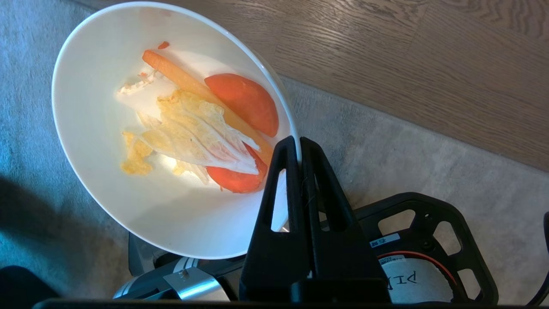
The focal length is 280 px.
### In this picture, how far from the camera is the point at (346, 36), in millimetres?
664 millimeters.

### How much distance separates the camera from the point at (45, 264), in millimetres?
978 millimeters.

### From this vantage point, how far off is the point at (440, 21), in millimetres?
633 millimeters.

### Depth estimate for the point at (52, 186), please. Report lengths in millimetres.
871 millimeters.

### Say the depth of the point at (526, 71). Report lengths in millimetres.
648 millimeters.

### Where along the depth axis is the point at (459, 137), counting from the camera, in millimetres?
710 millimeters.

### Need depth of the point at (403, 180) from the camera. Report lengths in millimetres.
765 millimeters.

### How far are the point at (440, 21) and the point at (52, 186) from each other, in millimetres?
1194 millimeters.

